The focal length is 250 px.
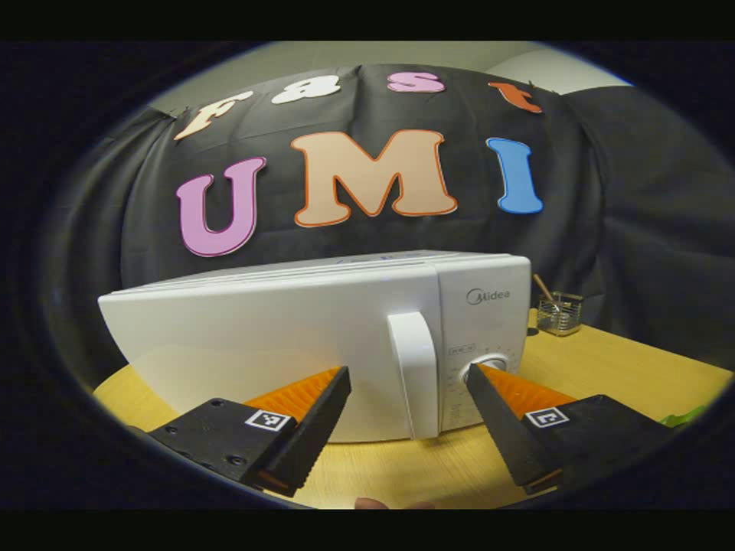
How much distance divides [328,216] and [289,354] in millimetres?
410

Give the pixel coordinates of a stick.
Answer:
[543, 288]

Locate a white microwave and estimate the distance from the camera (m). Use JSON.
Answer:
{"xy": [281, 336], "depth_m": 0.145}

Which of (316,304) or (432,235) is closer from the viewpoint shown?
(316,304)

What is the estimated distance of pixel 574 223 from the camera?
19.51 inches

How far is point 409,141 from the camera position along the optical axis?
0.474 m

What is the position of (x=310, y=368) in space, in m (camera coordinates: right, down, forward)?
(-0.040, 0.069, 0.150)

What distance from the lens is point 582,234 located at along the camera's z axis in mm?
501

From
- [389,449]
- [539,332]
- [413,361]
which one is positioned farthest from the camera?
[539,332]

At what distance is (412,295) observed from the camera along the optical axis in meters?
0.140

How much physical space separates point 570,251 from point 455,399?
2.100 feet

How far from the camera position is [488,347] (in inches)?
5.92

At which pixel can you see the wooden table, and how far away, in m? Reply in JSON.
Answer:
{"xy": [603, 366], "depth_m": 0.221}

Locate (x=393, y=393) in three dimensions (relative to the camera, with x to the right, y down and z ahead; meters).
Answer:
(0.016, 0.097, 0.157)

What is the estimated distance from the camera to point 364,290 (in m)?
0.139

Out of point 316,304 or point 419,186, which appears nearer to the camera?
point 316,304

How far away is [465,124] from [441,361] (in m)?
0.610

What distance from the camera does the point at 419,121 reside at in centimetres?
46.6

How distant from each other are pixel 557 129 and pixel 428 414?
874 mm

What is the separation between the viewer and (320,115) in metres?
0.462
